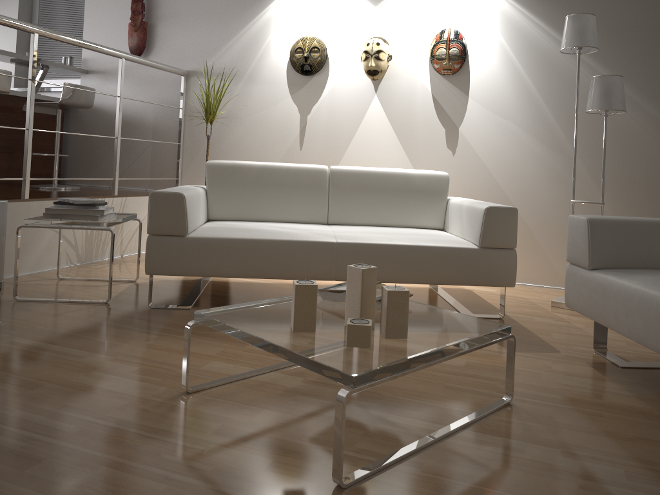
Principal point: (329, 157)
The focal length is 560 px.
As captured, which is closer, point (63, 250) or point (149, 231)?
point (149, 231)

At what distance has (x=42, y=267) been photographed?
3.50 metres

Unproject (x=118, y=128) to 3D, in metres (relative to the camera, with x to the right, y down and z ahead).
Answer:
(-1.53, -0.21, 4.09)

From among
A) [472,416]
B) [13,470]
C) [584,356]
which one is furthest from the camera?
[584,356]

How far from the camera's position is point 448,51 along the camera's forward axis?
3.97m

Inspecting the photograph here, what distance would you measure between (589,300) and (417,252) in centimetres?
79

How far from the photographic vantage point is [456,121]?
4.01 meters

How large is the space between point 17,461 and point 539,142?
338cm

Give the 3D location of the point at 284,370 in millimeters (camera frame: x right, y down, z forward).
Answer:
(-161, 755, 2001)

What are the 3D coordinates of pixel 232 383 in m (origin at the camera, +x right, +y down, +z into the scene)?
(-0.32, 0.74, 1.86)

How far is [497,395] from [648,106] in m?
2.51

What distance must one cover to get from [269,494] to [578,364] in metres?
1.48

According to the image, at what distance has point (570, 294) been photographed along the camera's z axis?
233 centimetres

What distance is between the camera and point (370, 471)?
4.39 ft

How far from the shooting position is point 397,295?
160 centimetres

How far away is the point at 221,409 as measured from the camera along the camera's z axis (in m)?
1.66

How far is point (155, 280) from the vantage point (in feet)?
11.1

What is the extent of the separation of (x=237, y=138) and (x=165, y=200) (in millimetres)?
2045

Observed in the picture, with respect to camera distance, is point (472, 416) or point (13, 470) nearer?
point (13, 470)

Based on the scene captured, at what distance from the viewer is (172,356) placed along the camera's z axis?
208 cm

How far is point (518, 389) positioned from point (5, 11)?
5810mm

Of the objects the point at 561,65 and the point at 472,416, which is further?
the point at 561,65

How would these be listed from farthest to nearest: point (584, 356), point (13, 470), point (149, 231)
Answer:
point (149, 231), point (584, 356), point (13, 470)
